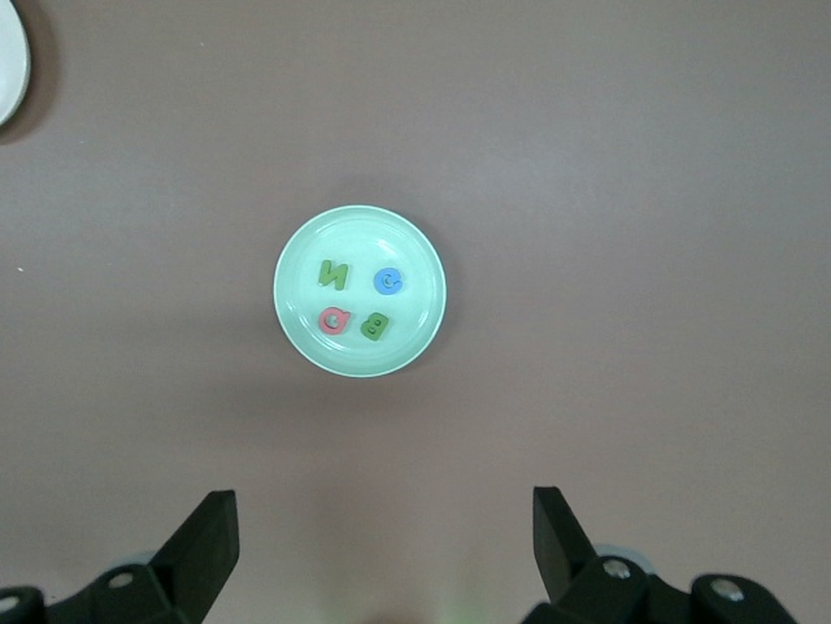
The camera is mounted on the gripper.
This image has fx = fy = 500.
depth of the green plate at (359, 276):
59.6 centimetres
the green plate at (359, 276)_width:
19.8 centimetres
